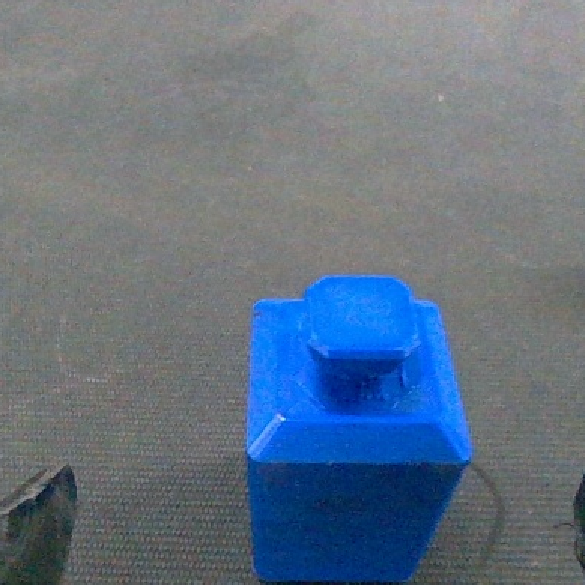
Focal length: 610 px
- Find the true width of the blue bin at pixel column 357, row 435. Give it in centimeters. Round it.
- ~4 cm
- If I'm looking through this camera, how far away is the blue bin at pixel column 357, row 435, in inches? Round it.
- ~5 in
